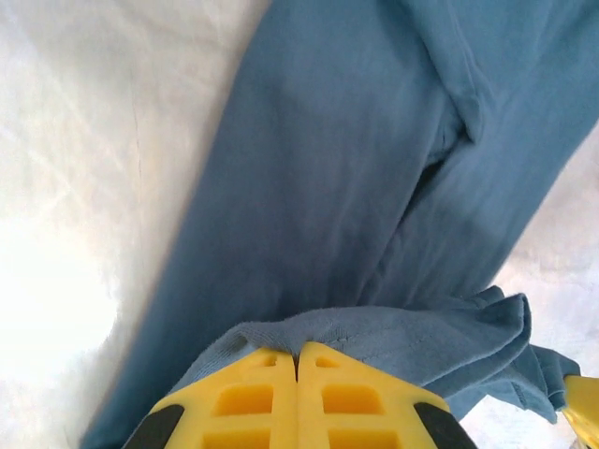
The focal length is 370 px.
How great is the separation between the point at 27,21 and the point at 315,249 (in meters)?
0.14

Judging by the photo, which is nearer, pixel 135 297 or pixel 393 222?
pixel 135 297

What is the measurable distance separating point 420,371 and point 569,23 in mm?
219

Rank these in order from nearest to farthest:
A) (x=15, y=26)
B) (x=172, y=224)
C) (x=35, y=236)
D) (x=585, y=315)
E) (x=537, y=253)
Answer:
(x=15, y=26) < (x=35, y=236) < (x=172, y=224) < (x=537, y=253) < (x=585, y=315)

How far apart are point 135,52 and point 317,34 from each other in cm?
7.2

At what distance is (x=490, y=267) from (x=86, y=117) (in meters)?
0.27

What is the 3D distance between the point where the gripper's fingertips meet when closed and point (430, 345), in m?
0.06

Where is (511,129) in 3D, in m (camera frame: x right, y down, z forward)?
(0.131, -0.058, 0.220)

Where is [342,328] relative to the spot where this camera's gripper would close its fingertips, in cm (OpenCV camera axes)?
(1.4, -0.3, 2.1)

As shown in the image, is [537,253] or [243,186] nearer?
[243,186]

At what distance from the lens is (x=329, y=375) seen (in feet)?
0.24

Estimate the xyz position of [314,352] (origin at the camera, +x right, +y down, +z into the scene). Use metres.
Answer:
(0.005, 0.029, 0.083)

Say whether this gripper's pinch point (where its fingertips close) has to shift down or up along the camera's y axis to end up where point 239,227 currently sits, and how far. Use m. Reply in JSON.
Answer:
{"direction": "up", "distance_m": 0.034}

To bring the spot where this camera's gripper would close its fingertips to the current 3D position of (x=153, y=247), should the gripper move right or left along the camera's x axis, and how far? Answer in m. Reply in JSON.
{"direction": "left", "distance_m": 0.059}

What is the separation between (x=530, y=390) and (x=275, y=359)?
6.43 inches

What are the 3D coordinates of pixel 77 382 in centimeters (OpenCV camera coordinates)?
(-9.3, 6.7, 15.6)

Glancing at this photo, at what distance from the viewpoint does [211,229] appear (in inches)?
6.27

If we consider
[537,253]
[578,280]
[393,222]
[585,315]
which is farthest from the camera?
[585,315]

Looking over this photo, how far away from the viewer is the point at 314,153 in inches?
6.66

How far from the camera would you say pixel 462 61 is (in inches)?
6.86

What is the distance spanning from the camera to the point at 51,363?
0.15 meters

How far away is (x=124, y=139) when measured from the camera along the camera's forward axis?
132 mm

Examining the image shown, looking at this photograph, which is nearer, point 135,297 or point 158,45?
point 158,45

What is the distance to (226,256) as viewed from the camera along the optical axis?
167 millimetres

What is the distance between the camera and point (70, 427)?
0.16 metres

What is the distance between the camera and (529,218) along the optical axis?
26.9cm

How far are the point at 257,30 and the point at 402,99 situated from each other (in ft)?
0.26
